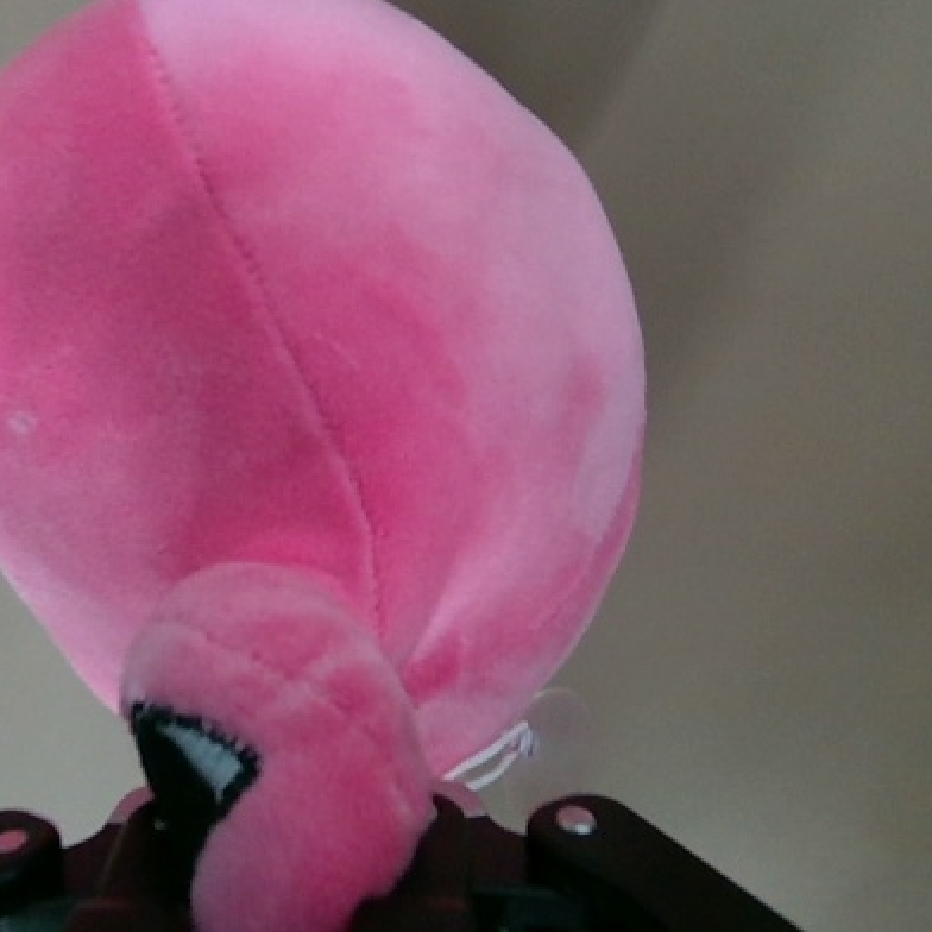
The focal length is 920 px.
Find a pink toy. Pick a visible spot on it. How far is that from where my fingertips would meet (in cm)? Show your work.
Where the fingertips would meet: pixel (304, 740), depth ≈ 16.4 cm
Pink toy: pixel (276, 305), depth ≈ 14.4 cm
Forward = object depth - fingertip depth = 14.4 - 16.4 = -2.0 cm
Right of the fingertips ≈ -0.3 cm
Down from the fingertips ≈ -7.5 cm
Distance = sqrt(forward^2 + right^2 + down^2) = sqrt((-2.0)^2 + (-0.3)^2 + (-7.5)^2) = 7.8 cm
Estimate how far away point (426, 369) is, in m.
0.149
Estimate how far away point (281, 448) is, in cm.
14.0
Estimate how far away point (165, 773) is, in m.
0.114
